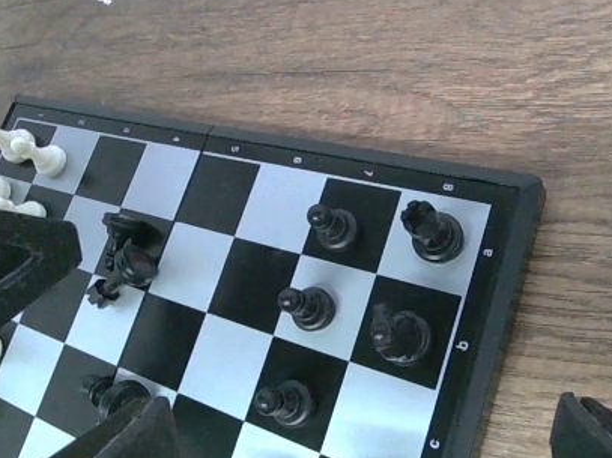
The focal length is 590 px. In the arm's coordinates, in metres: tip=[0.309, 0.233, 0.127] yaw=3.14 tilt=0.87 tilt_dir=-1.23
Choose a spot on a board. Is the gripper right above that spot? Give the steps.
Board: pixel (203, 335)
Where the gripper would land: (481, 440)
Offset right in the image ≈ -0.102 m
Offset up in the image ≈ 0.038 m
Image right, in the arm's axes = (cos(yaw), sin(yaw)) = (cos(3.14), sin(3.14)) = (-1.000, 0.002)
Image up, in the arm's axes = (-sin(yaw), cos(yaw)) = (-0.002, -1.000)
Move = offset right * image right + offset up * image up = -0.102 * (-1.000, 0.002) + 0.038 * (-0.002, -1.000) = (0.102, -0.038) m
Goal = tip + move = (0.309, 0.233) + (0.102, -0.038) = (0.411, 0.195) m
Length of the move = sqrt(0.102^2 + (-0.038)^2) = 0.109 m
Lined up (within 0.02 m)? 0.109 >= 0.02, so no
